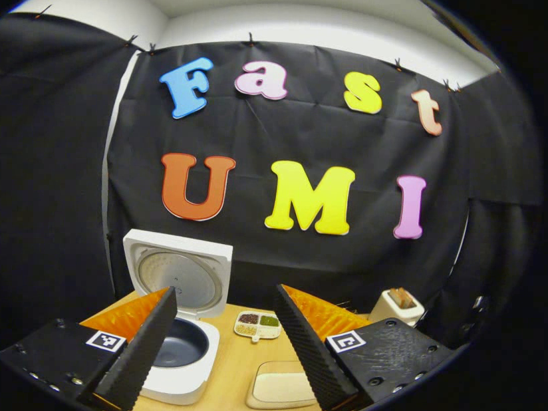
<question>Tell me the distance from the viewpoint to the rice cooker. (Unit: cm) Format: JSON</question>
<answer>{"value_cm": 36.5}</answer>
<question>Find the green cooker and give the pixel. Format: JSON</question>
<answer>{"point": null}</answer>
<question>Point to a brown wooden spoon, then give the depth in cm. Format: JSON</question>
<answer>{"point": null, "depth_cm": null}</answer>
